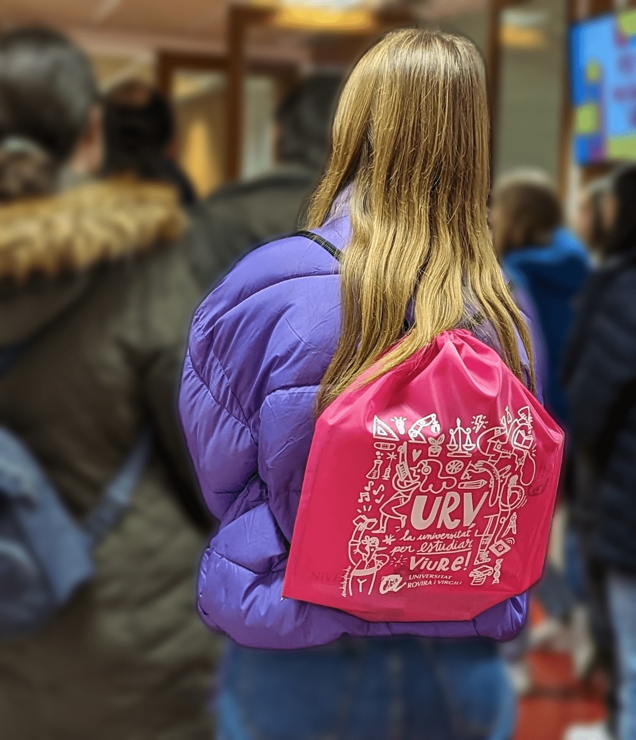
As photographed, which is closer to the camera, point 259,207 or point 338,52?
point 259,207

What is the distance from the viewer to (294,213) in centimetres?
160

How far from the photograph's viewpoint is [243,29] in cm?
501

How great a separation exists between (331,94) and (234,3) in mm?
4272

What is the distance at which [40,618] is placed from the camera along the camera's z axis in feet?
4.64

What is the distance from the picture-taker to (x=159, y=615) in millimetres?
1563

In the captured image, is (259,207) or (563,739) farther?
(563,739)

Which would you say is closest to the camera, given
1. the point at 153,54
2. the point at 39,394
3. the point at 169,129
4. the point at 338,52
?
the point at 39,394

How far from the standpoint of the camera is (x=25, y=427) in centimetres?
148

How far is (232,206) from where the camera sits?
169 cm

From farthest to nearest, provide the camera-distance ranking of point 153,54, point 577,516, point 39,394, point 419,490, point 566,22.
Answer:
1. point 153,54
2. point 566,22
3. point 577,516
4. point 39,394
5. point 419,490

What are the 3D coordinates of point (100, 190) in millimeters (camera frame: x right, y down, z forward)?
(-336, -276, 1483)

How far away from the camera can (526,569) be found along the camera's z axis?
70cm

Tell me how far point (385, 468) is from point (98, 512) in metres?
0.96

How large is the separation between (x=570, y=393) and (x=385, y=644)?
1205 millimetres

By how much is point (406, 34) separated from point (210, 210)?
1.06m

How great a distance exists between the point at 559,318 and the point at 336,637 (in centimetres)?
226

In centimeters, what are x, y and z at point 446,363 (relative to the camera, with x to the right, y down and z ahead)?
(9, 0, 64)

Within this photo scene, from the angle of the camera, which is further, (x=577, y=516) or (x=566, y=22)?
(x=566, y=22)

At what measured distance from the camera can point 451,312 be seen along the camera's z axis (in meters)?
0.65

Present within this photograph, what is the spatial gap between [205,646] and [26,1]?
21.0 feet

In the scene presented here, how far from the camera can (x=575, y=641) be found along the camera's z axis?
3.55 meters

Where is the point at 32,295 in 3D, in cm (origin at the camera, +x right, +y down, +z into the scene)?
(-42, -11, 140)
